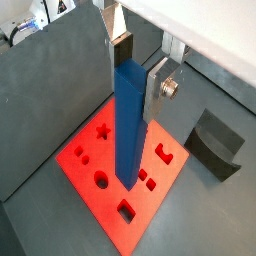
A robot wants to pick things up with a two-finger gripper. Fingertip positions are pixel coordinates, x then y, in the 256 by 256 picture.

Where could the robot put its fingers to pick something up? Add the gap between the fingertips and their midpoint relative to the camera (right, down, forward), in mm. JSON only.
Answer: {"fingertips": [[211, 173], [219, 153]], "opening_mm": 52, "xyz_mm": [227, 64, 388]}

